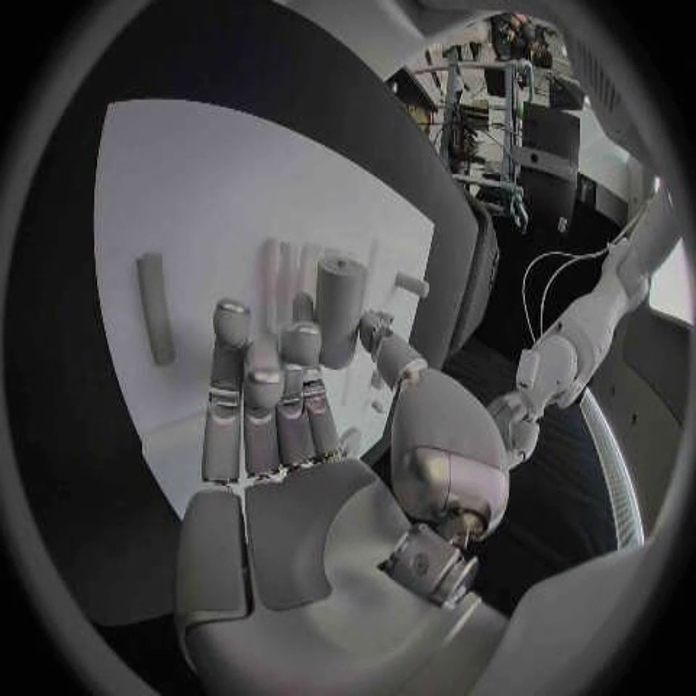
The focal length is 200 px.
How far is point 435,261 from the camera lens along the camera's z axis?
0.341 metres

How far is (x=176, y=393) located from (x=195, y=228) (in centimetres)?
8.7

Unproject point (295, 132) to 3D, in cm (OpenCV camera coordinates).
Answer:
(-3.3, -12.0, 10.3)

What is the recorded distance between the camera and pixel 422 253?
0.284 meters

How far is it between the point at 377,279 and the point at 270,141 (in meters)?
0.155

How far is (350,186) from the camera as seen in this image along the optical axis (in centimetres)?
15.1

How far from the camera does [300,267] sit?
0.147m

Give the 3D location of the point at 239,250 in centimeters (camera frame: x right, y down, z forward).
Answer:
(-6.5, -5.0, 11.0)

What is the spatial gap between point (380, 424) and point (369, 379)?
0.152m

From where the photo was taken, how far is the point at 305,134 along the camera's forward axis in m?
0.110

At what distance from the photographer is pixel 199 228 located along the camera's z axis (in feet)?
0.288

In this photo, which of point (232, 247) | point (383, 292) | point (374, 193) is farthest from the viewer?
point (383, 292)

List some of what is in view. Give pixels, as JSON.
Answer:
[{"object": "slim grey bar", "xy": [151, 308]}, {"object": "short smooth grey cylindrical peg", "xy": [342, 308]}]

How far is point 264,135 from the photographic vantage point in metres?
0.091

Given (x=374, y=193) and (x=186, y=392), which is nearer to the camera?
(x=186, y=392)

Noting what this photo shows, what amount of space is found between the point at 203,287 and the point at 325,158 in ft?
0.384

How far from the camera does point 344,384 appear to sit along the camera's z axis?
9.64 inches

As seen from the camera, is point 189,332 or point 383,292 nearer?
point 189,332
